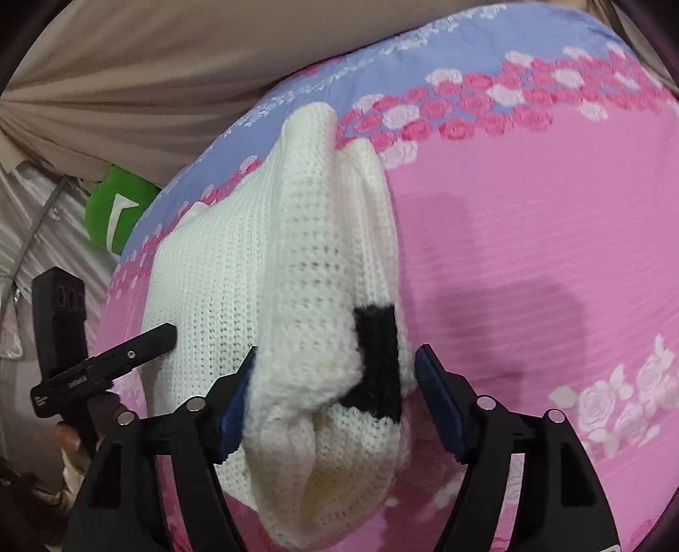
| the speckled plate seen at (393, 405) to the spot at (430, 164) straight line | can't see any speckled plate |
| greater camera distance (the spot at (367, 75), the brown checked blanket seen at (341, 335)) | not found |
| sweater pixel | (305, 272) |
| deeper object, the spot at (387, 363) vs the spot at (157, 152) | the spot at (157, 152) |
